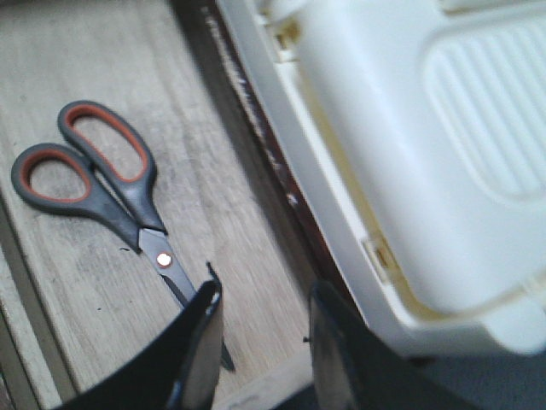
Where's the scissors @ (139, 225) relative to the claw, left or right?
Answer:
left
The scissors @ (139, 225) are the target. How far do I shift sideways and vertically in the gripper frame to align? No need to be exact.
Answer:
left by 8 centimeters / down by 4 centimeters
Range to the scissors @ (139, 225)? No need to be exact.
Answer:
26 centimeters
